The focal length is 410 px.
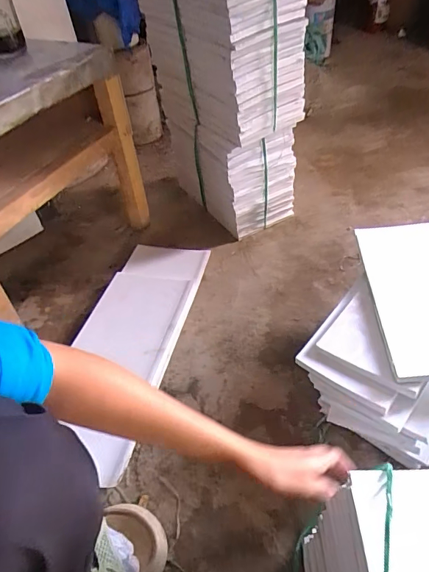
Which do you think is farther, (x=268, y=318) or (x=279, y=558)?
(x=268, y=318)

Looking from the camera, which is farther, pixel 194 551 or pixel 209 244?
pixel 209 244

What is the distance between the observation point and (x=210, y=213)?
3.034 ft

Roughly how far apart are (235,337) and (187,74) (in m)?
0.497

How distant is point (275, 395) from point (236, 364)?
0.288ft

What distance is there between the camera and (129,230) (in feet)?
3.275

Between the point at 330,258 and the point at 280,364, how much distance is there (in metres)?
0.287

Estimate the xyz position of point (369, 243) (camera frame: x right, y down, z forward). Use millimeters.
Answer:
(253, -69, 650)

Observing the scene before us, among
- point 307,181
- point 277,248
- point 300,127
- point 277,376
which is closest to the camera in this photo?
point 277,376

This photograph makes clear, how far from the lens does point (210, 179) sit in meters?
0.875

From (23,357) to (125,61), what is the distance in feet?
3.463

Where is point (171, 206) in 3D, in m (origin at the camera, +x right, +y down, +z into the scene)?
(-0.107, -0.200, 1.022)

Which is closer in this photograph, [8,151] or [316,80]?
[8,151]

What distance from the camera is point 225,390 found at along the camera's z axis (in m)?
0.650

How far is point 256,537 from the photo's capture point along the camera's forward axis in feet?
1.648

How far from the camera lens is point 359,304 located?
575mm

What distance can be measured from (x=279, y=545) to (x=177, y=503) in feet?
0.456

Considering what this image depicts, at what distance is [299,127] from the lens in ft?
4.010

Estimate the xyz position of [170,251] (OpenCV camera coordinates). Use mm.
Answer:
(-94, -76, 889)

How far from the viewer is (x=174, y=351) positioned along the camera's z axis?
713mm

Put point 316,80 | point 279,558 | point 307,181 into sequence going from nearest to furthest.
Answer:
point 279,558, point 307,181, point 316,80

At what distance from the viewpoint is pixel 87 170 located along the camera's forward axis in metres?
1.153

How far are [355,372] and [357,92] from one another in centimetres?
121.9
